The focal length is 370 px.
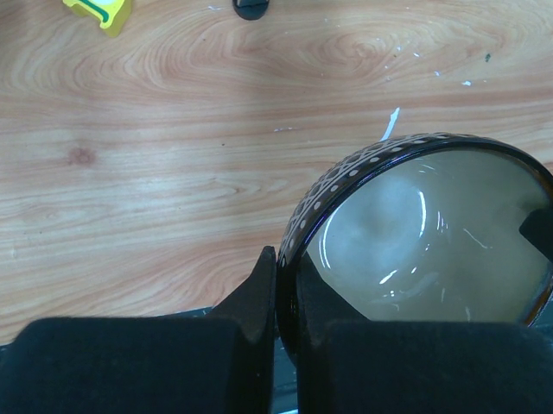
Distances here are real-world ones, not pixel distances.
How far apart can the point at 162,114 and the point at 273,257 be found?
0.15m

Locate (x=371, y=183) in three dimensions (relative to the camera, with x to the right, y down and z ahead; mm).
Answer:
(42, -10, 162)

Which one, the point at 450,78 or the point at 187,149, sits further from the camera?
the point at 450,78

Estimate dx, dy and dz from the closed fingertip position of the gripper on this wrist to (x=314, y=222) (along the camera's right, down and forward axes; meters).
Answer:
(0.007, -0.015, -0.038)

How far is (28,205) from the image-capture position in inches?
9.35

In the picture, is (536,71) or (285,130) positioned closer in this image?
(285,130)

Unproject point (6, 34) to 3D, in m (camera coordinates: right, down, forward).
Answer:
(-0.158, -0.101, 0.221)

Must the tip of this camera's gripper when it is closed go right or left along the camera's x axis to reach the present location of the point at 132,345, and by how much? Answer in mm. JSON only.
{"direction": "left", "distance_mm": 17}

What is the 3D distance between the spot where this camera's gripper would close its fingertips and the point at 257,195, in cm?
11.6

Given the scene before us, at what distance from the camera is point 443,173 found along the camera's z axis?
152 millimetres

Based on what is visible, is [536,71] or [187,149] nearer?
[187,149]

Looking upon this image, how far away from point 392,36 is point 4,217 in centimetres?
28.3

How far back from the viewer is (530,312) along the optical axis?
147 millimetres

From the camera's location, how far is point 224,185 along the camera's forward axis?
256 mm

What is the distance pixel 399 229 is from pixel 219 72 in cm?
15.5

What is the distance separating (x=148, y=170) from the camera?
0.25 meters

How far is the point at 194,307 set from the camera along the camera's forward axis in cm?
26.5

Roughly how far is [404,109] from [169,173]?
0.17 meters

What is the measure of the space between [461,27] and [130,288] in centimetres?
30.0

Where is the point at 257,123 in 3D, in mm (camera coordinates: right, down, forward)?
(-12, -56, 254)

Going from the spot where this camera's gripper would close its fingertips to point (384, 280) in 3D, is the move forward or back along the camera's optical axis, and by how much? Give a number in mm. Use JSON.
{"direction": "forward", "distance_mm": 25}

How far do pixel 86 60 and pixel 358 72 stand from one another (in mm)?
176

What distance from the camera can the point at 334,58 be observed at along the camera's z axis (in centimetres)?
25.6

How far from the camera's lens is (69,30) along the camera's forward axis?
227mm

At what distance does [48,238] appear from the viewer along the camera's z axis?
0.795ft
